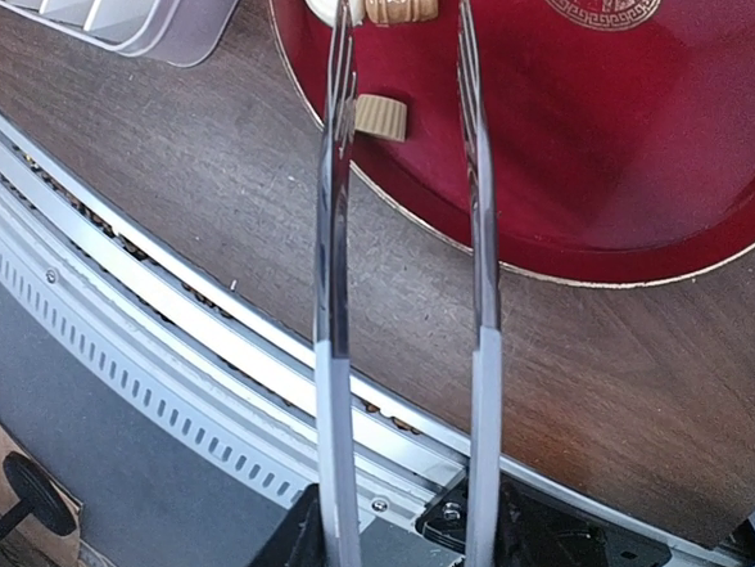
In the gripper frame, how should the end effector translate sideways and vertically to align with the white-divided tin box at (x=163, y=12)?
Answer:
left 10.2 centimetres, up 12.8 centimetres
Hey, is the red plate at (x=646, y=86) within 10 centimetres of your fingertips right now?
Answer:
no
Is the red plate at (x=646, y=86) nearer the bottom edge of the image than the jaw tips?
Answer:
no
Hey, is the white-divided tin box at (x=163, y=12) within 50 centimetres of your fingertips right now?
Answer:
yes
